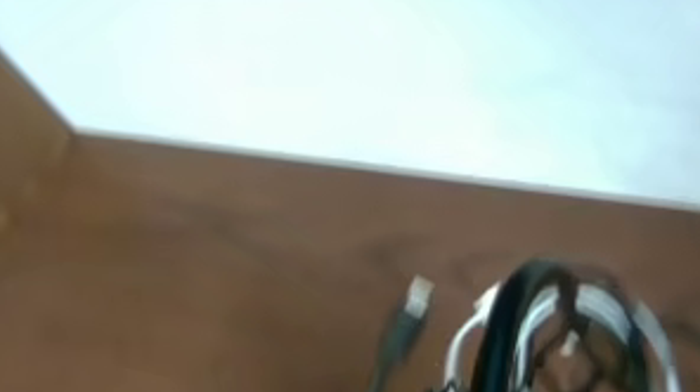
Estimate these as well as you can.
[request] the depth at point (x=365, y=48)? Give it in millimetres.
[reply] Roughly 676 mm.
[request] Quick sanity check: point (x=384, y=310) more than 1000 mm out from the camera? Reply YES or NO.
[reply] NO
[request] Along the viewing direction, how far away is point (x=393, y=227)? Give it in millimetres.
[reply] Around 782 mm.
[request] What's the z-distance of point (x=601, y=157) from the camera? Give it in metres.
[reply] I'd say 0.654 m.
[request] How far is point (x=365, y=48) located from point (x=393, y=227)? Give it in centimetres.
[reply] They're about 19.6 cm apart.
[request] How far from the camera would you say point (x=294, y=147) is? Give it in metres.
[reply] Looks like 0.877 m.
